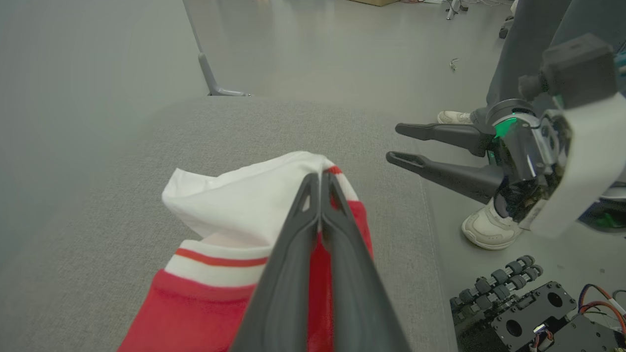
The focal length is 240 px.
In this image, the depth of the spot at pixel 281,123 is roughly 14.3 inches.
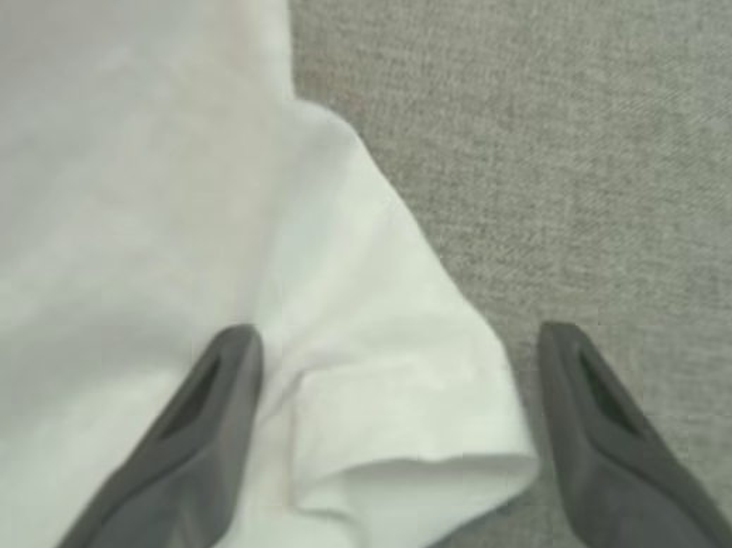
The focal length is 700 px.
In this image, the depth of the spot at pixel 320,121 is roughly 4.3 inches.
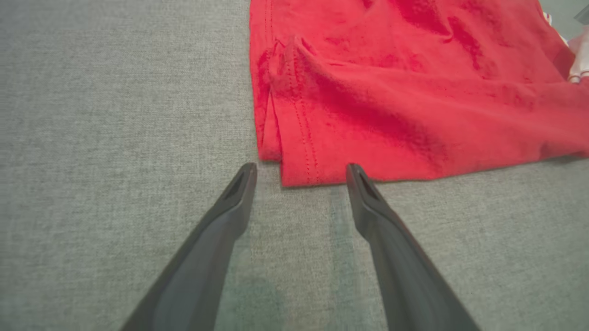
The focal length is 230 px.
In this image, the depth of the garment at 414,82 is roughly 5.8 inches.
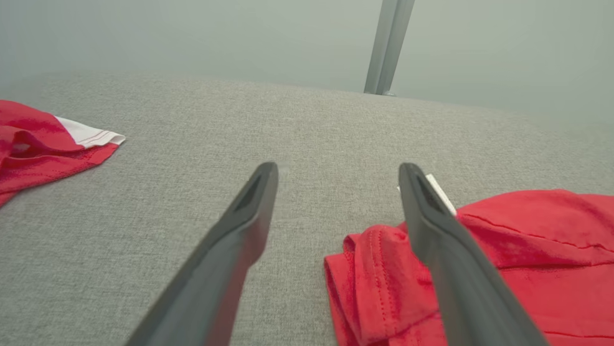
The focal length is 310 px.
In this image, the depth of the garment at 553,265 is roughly 7.4 inches.
